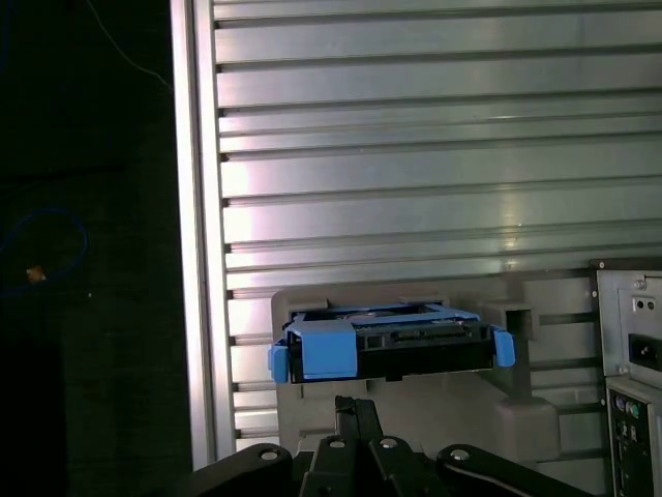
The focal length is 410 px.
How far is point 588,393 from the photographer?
357mm

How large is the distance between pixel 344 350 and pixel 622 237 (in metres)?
0.311

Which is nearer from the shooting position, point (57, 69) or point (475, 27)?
point (475, 27)

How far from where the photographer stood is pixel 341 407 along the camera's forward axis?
0.152 m

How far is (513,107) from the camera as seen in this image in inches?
14.34

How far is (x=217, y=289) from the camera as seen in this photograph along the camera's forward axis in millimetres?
352

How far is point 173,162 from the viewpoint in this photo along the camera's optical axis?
3.825ft

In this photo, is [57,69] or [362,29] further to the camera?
[57,69]

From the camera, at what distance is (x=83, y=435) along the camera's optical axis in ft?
3.718

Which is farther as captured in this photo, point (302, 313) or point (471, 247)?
point (471, 247)

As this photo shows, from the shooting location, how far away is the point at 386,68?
362mm

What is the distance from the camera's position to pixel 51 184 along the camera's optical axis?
3.810 ft

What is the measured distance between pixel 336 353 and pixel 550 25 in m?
0.364

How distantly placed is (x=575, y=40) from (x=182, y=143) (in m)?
0.365

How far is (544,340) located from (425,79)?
9.98 inches

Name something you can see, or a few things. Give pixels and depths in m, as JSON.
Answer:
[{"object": "disk", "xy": [388, 346], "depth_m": 0.200}]

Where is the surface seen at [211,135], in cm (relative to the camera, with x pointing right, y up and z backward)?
(-10.5, 10.3, -35.6)

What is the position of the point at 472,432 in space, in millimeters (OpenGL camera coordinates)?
(120, -153, -348)
